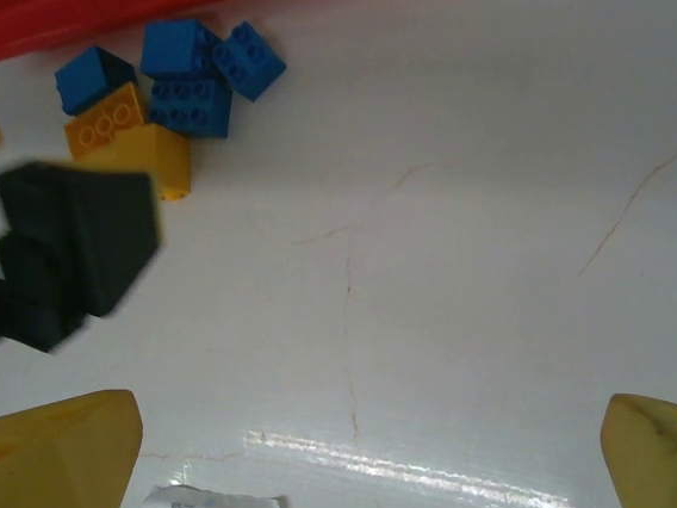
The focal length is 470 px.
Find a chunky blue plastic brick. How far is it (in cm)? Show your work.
Pixel: (246, 60)
Endpoints: (226, 40), (269, 84)
Size in pixels = √((269 - 226)² + (84 - 40)²) = 62 px
Real size ≈ 3.6 cm
Depth = focal length · real size / size in pixels = 470 · 3.6 / 62 = 27.3 cm
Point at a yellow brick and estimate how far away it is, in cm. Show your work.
Pixel: (93, 129)
Endpoints: (94, 104), (114, 137)
Size in pixels = √((114 - 94)² + (137 - 104)²) = 39 px
Real size ≈ 2.7 cm
Depth = focal length · real size / size in pixels = 470 · 2.7 / 39 = 32.5 cm
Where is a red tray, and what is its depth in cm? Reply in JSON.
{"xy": [42, 4], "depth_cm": 30.2}
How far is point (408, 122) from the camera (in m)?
0.265
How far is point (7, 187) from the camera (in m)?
0.152
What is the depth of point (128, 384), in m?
0.317
